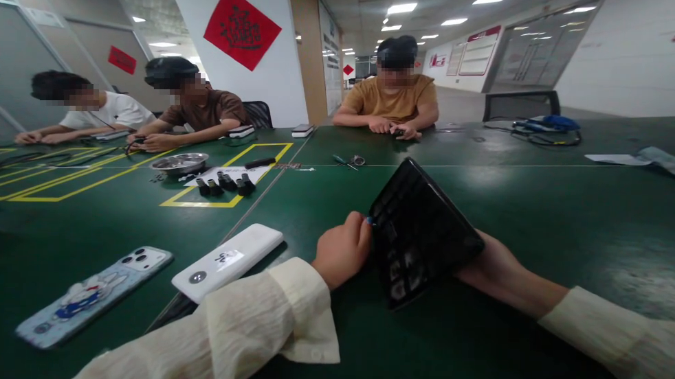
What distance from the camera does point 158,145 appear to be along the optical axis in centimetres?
92.2

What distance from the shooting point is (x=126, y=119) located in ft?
4.814

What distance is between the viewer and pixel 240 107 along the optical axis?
3.849 feet

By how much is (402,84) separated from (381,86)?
6.11 inches

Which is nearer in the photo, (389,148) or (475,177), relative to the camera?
(475,177)

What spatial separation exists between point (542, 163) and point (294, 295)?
2.711 ft

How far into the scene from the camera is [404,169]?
35.4cm

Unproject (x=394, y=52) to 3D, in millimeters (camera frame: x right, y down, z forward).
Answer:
(270, -877, 981)

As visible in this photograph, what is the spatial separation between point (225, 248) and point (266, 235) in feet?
0.202

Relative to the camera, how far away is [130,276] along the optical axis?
0.308 meters

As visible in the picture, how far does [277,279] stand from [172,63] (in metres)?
1.359

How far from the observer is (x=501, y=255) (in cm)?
26.0

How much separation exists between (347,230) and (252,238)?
0.160 m

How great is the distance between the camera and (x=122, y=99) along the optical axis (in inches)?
57.64

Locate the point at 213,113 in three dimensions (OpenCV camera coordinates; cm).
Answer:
(-76.7, -62.0, 123.8)

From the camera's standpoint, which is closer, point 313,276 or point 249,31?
point 313,276

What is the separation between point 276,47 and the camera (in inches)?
91.63

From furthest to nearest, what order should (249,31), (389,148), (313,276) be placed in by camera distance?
(249,31)
(389,148)
(313,276)

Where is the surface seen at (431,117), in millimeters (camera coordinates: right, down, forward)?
(468, -482, 1069)

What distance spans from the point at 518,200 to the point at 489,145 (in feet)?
1.406

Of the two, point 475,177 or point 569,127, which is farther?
point 569,127

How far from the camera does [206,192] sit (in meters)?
0.530

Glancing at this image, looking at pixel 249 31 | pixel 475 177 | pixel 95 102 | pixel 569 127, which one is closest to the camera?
pixel 475 177
